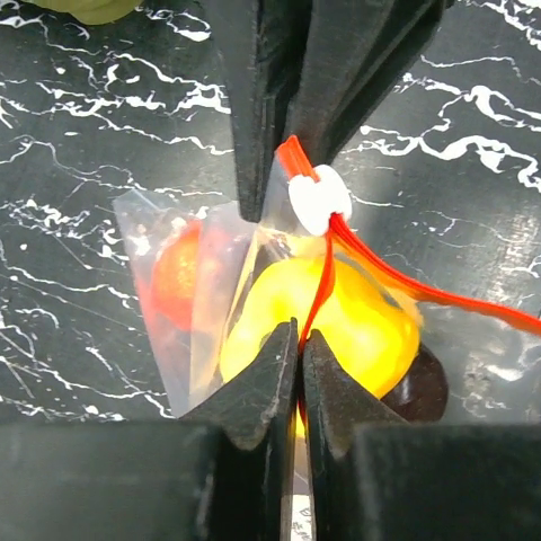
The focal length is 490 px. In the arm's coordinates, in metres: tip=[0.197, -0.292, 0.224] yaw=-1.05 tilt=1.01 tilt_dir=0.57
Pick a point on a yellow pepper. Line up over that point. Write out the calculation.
Yellow pepper: pixel (370, 331)
Going straight down, the gripper lands at: (331, 339)
Error right in the image: about 0.023 m
Error up in the image: about 0.003 m
Image right, in the arm's axes = (cos(yaw), sin(yaw)) = (cos(-1.05), sin(-1.05)) = (0.498, -0.867)
Image up, in the arm's axes = (-sin(yaw), cos(yaw)) = (0.867, 0.498)
Move = error right * image right + error up * image up = 0.023 * (0.498, -0.867) + 0.003 * (0.867, 0.498) = (0.014, -0.018) m
Target = tip + move = (0.197, -0.292) + (0.014, -0.018) = (0.211, -0.310) m
Distance to move = sqrt(0.014^2 + (-0.018)^2) = 0.023 m
Already lined up (within 0.02 m)? 0.023 >= 0.02, so no
